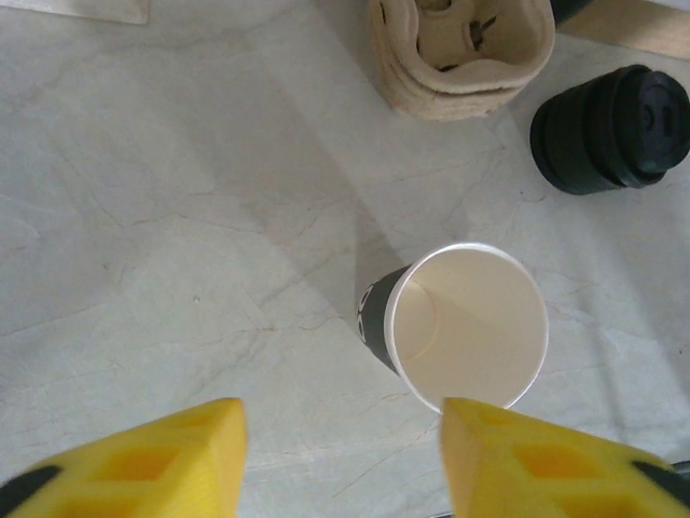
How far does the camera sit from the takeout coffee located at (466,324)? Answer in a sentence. The takeout coffee located at (466,324) is at a depth of 28.3 cm.
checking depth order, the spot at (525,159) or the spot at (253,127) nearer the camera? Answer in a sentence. Between the spot at (253,127) and the spot at (525,159), the nearer to the camera turns out to be the spot at (253,127).
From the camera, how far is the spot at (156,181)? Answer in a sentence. The spot at (156,181) appears at a camera distance of 28.5 cm.
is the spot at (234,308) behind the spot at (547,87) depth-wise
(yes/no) No
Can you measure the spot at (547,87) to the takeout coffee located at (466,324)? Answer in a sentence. As the crow flies, the spot at (547,87) to the takeout coffee located at (466,324) is 23.0 cm.
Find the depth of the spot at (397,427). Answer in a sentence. From the lens, the spot at (397,427) is about 31.0 cm away.
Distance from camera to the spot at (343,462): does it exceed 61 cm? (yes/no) No
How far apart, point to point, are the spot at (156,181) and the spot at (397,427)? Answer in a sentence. From the spot at (156,181) to the spot at (397,427) it is 24.3 cm.
